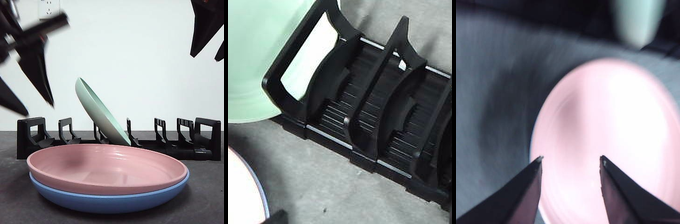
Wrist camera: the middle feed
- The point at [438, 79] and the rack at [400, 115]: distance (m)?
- about 0.054 m
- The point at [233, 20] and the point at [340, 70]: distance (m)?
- about 0.099 m
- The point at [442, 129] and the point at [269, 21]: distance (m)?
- about 0.176 m
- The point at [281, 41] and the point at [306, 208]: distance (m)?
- about 0.149 m
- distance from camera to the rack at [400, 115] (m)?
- about 0.317 m
